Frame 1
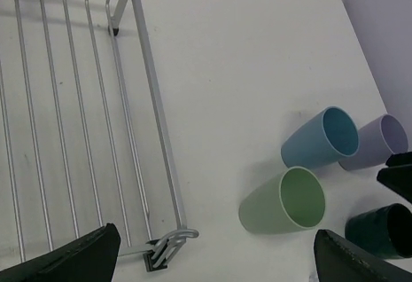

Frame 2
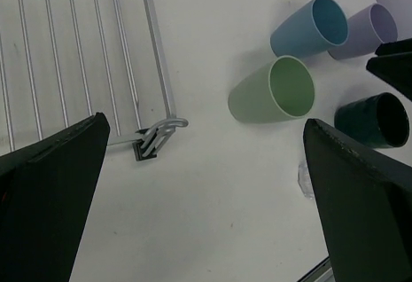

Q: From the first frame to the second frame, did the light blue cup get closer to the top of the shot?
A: yes
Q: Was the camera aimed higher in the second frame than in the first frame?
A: no
